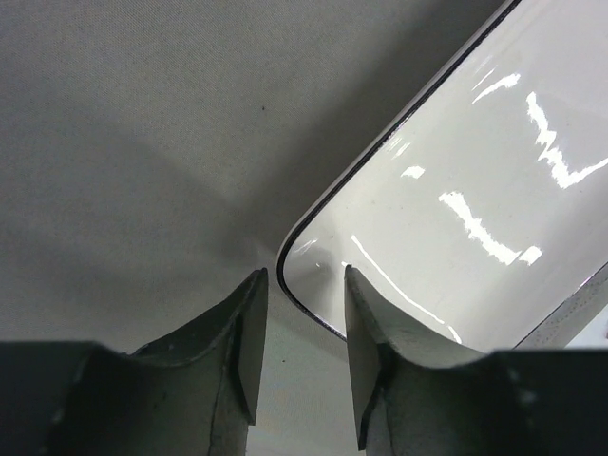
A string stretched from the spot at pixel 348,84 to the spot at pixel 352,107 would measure 0.9 cm.
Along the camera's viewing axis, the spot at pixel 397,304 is 18.8 cm out.
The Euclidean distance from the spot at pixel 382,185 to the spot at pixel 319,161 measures 2.8 cm.
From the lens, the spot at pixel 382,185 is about 15.3 cm away.
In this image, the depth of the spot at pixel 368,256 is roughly 16.7 cm.
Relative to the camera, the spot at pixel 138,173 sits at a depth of 12.5 cm.
